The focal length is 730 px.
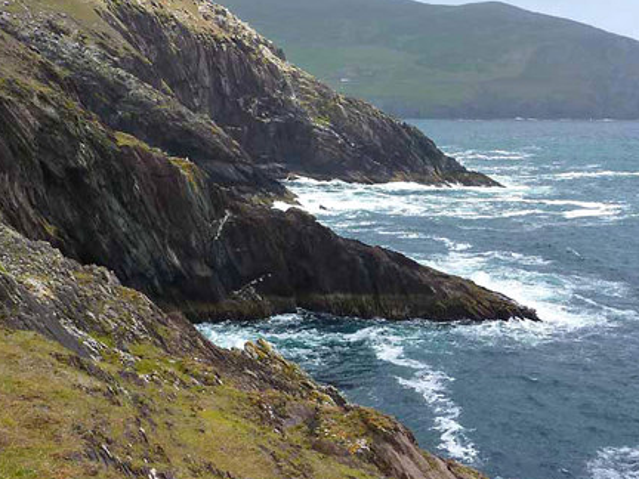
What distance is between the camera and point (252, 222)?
75864 mm

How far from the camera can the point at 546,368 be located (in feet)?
201

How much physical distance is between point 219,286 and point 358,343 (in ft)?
49.8

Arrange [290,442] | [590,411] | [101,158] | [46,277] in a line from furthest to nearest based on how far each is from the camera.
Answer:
[101,158], [590,411], [46,277], [290,442]

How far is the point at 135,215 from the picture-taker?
67701 mm

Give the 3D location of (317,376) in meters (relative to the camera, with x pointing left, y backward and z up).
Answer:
(0.15, -58.57, -10.91)

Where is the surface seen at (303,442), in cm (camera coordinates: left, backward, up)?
(71, -3435, -950)

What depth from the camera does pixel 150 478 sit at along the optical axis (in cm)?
2447

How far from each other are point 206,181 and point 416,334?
26.2m

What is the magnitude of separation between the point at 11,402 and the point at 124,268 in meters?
40.8

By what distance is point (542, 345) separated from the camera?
6612 centimetres

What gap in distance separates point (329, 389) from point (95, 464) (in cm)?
2319

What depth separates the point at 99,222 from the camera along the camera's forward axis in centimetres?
6463

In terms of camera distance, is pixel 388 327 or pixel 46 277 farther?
pixel 388 327

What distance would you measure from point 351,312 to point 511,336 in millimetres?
15742

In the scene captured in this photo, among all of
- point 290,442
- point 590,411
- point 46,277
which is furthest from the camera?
point 590,411

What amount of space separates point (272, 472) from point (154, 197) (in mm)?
44629

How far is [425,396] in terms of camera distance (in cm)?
5593

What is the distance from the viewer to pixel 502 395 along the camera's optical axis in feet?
186

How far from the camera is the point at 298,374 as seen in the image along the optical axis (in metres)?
46.1

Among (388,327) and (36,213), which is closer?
(36,213)

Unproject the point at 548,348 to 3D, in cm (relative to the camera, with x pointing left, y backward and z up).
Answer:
(-2071, -6547, -986)

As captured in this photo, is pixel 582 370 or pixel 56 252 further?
pixel 582 370
